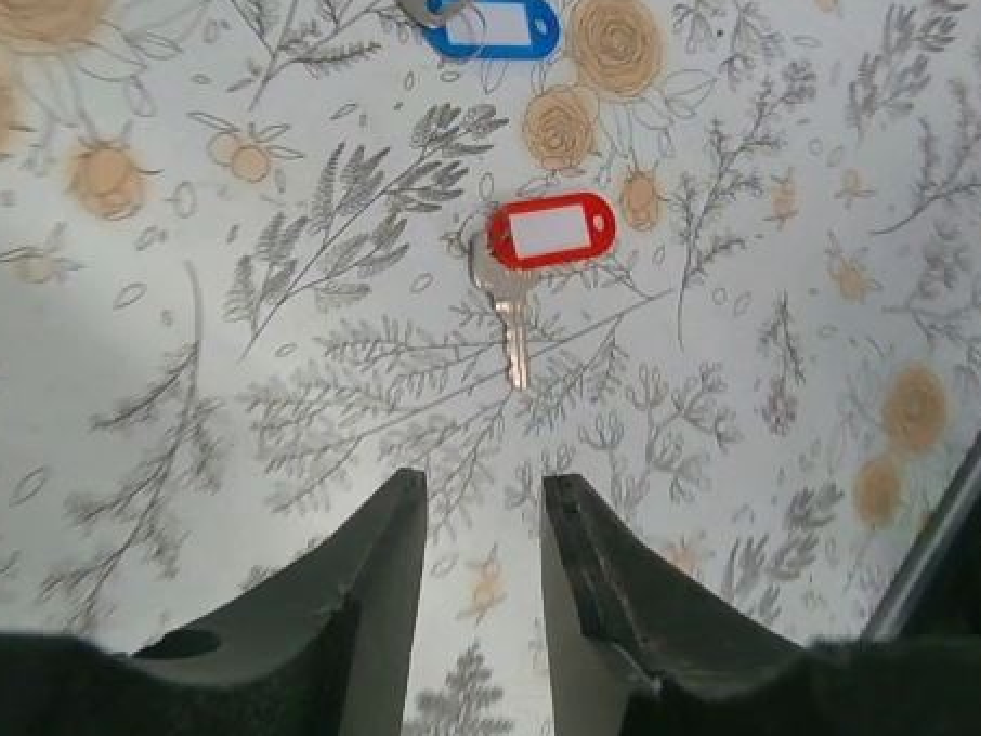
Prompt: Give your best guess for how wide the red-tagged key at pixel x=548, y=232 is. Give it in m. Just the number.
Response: 0.022

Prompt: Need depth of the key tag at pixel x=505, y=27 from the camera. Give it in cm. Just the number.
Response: 27.5

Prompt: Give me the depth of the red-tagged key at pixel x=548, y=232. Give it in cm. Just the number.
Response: 28.2

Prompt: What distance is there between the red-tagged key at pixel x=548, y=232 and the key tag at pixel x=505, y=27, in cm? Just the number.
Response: 6.8

